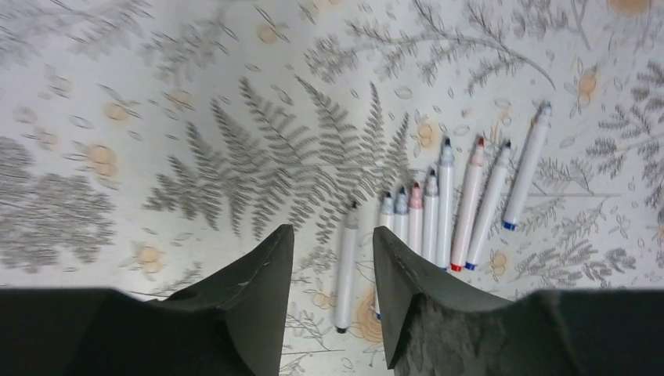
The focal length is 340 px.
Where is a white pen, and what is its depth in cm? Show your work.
Location: (538, 135)
Edge pixels: (508, 229), (548, 103)
Span in pixels = sqrt((548 - 508)^2 + (229 - 103)^2) = 132 px
True span ≈ 8.6 cm
Distance = focal length * true span / span in pixels = 340 * 8.6 / 132 = 22.2 cm
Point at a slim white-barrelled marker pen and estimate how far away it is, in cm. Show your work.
Location: (474, 178)
Edge pixels: (456, 271), (481, 138)
Span in pixels = sqrt((481 - 456)^2 + (271 - 138)^2) = 135 px
True span ≈ 8.8 cm
Distance = focal length * true span / span in pixels = 340 * 8.8 / 135 = 22.2 cm
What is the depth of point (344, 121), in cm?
19.7
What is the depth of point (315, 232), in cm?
20.9
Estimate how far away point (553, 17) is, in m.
0.208
